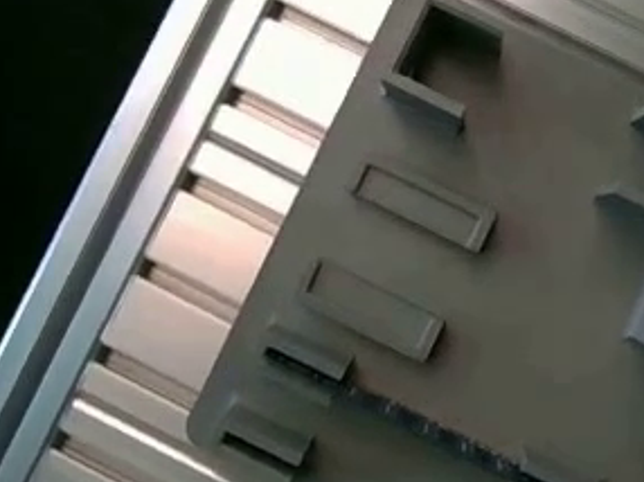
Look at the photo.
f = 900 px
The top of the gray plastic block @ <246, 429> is 31 millimetres above the table.
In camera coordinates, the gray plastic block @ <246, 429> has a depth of 333 millimetres.
